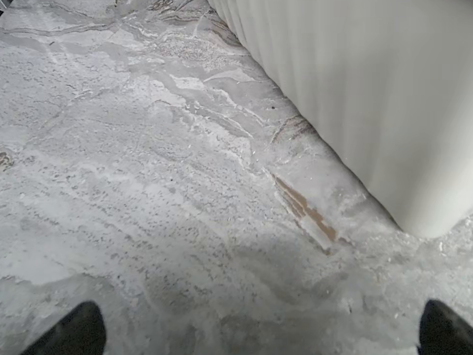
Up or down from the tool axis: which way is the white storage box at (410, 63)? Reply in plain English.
For pointing at the white storage box at (410, 63), the required vertical shift in the gripper's frame is up.

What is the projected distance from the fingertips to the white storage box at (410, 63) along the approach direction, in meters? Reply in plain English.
The axial distance from the jaws to the white storage box at (410, 63) is 0.031 meters.

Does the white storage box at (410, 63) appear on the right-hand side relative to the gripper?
Yes.

